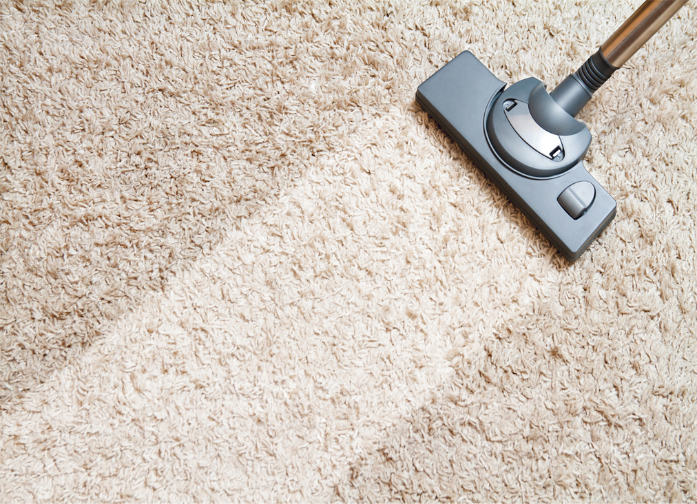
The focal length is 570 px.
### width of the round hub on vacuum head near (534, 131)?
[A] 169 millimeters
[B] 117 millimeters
B

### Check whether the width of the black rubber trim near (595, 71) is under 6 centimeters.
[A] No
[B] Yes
B

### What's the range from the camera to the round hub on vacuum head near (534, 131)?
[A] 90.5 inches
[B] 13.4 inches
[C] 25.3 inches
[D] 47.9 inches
C

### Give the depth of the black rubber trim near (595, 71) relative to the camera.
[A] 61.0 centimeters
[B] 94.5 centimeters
A

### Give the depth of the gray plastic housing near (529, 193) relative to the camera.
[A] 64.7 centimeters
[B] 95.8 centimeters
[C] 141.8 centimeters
A

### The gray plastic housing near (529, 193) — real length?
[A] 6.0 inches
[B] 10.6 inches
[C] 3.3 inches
B

